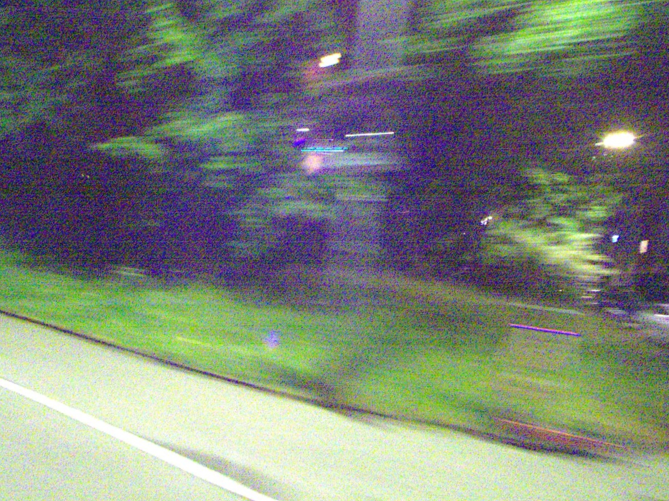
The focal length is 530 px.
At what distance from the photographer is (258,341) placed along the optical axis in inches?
267

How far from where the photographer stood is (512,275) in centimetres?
2039

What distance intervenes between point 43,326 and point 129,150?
3.38 meters

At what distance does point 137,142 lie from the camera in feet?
29.2

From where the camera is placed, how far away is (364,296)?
1240 cm

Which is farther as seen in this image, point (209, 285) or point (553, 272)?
point (553, 272)

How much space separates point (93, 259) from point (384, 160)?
920 cm

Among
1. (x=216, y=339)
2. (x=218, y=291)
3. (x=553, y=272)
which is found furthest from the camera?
(x=553, y=272)

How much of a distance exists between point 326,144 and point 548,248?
13.9 metres

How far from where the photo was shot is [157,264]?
12771 mm

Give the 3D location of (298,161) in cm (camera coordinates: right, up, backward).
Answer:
(-67, 154, -966)

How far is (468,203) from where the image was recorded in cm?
2177

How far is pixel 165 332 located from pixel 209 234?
18371 millimetres

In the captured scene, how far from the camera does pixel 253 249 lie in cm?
924

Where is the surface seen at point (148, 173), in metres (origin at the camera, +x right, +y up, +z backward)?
(-3.58, 1.43, -9.89)

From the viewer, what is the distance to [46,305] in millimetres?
7786

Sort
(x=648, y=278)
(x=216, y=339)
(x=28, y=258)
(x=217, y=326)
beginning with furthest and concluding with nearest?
(x=648, y=278) → (x=28, y=258) → (x=217, y=326) → (x=216, y=339)

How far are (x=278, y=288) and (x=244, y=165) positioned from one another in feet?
8.07

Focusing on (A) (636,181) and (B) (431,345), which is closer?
(B) (431,345)

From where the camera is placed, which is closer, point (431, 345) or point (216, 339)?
point (216, 339)

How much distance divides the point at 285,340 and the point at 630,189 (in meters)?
6.47

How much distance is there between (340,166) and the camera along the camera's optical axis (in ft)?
17.9

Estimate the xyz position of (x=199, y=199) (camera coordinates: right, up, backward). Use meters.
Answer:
(-2.68, 0.98, -10.39)
